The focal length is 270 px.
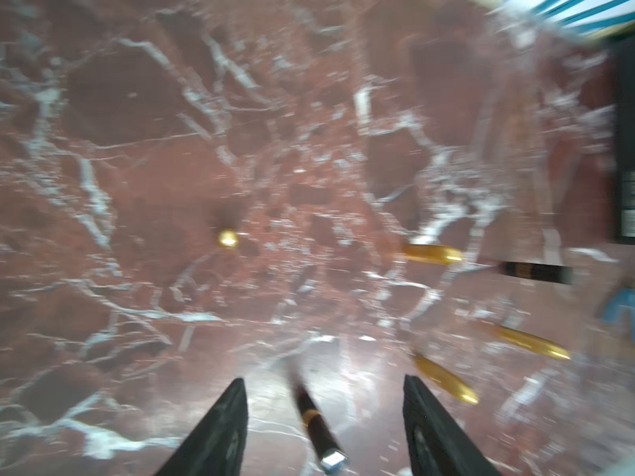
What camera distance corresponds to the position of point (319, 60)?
0.28m

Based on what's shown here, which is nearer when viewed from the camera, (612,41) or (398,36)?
(398,36)

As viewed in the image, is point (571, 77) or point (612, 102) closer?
point (571, 77)

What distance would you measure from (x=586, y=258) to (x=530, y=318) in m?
0.17

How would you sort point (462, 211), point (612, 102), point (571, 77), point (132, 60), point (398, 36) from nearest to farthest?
point (132, 60) < point (398, 36) < point (462, 211) < point (571, 77) < point (612, 102)

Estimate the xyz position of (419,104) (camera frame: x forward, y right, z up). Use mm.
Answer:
(322, 125, 153)

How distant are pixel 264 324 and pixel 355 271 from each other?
10.9 centimetres

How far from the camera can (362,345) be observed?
0.985ft

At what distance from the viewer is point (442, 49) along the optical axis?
333mm

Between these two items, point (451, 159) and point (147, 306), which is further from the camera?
point (451, 159)

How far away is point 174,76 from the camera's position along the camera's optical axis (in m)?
0.24

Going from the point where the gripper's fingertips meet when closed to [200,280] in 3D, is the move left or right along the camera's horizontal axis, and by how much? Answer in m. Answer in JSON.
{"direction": "left", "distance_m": 0.108}

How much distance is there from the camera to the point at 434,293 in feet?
1.09

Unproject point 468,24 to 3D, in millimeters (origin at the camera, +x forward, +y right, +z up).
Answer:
(346, 200, 266)

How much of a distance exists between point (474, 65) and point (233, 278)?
1.305 feet

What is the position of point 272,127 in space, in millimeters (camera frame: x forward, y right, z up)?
(264, -44, 102)

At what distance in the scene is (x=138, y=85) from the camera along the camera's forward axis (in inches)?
8.95

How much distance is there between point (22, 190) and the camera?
0.20m

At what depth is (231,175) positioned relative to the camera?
25.2 cm

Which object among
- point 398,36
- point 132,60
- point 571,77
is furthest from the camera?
point 571,77

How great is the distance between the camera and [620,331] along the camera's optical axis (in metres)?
0.48

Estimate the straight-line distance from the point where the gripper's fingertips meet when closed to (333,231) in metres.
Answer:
0.20

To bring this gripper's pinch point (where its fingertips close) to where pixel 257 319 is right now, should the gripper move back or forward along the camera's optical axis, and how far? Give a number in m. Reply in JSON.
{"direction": "forward", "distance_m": 0.166}

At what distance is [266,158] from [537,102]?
0.42 m

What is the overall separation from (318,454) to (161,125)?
0.28m

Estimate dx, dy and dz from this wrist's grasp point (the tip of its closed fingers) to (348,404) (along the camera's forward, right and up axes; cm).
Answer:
(20.0, 3.2, -12.3)

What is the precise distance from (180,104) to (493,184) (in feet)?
1.28
